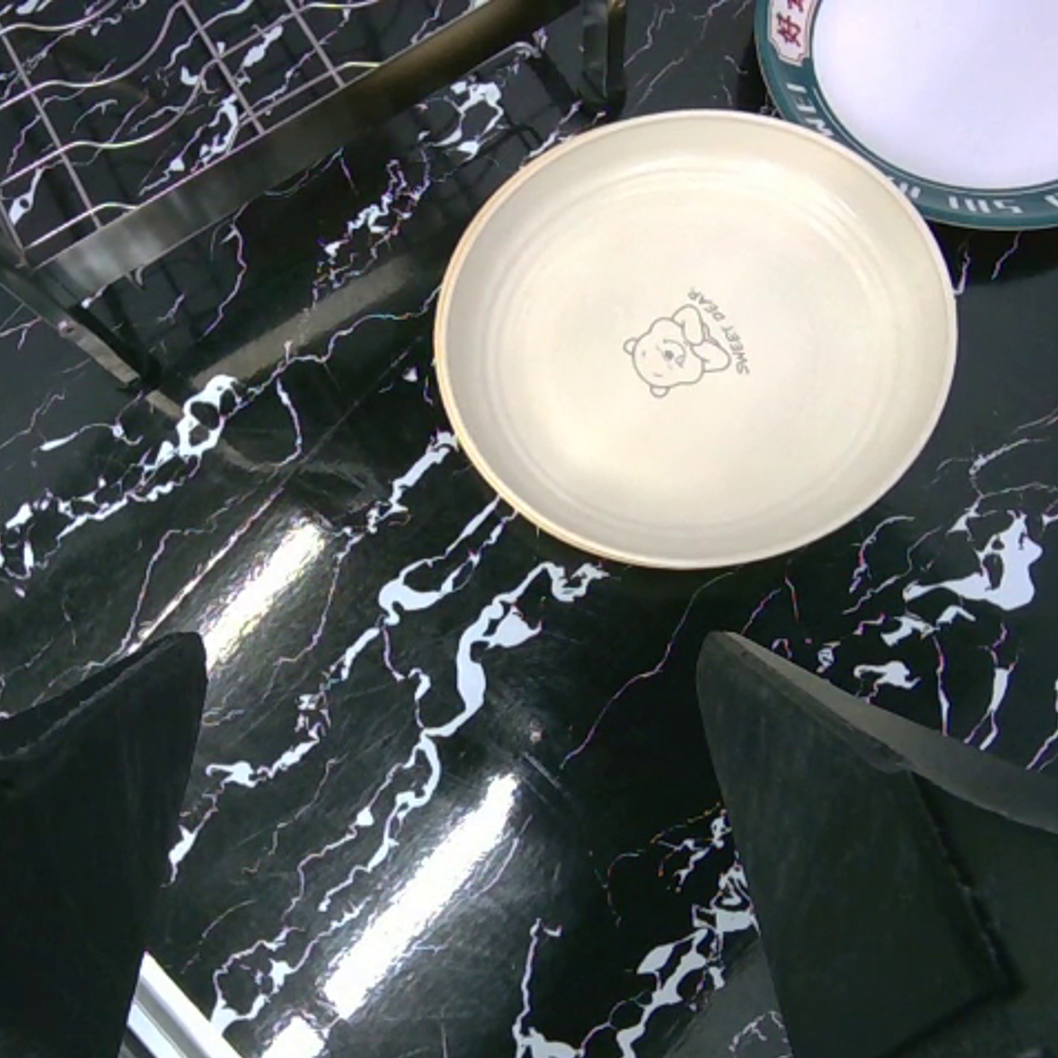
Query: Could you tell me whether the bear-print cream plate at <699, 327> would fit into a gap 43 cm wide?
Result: Yes.
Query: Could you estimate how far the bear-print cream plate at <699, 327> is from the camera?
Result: 36.6 cm.
